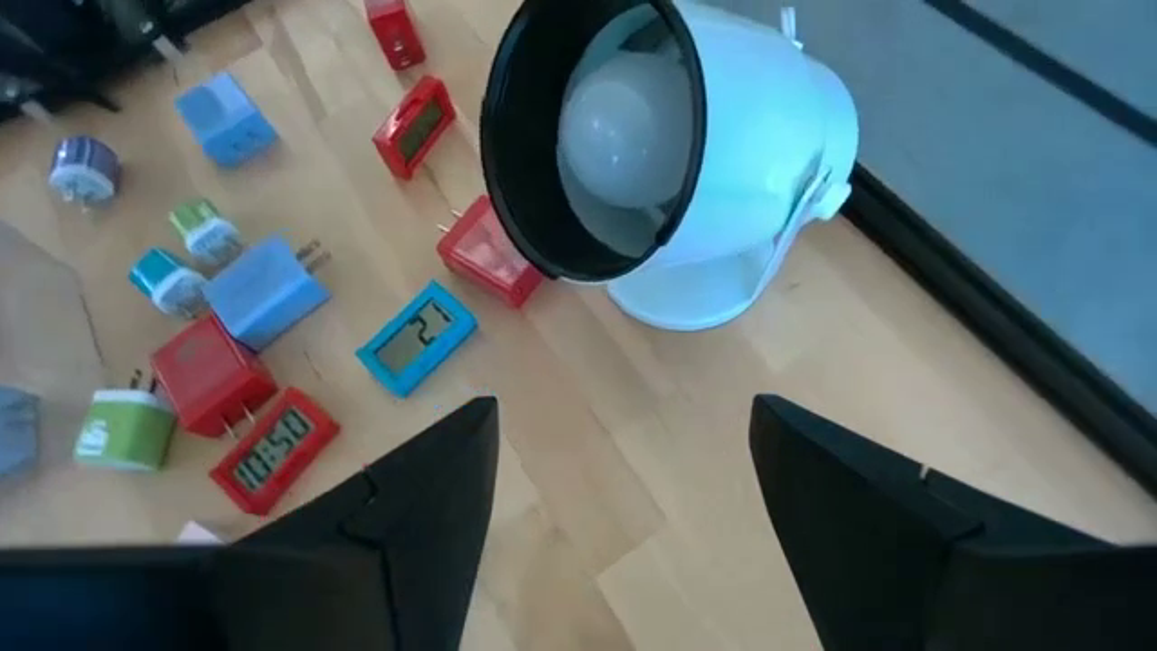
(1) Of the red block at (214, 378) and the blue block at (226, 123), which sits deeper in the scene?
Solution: The blue block
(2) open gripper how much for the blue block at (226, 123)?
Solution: Approx. 0.044 m
